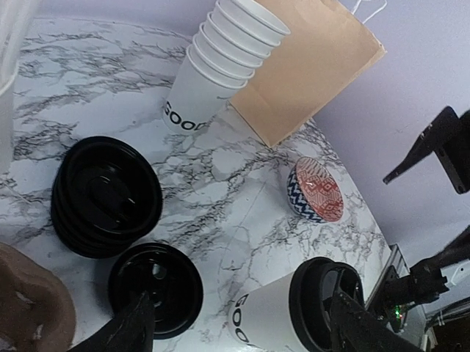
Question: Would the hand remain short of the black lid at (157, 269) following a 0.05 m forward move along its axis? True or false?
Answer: true

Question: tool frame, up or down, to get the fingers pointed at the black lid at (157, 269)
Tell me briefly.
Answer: Shift down.

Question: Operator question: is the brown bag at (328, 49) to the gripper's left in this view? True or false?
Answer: false

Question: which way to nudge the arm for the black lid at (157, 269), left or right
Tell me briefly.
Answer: For the black lid at (157, 269), it's left.

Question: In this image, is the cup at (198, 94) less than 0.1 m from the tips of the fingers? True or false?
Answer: false

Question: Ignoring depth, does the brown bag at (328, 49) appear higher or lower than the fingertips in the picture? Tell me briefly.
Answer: The brown bag at (328, 49) is higher in the picture.

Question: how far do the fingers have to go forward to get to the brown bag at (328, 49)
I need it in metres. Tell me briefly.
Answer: Still 0.316 m.

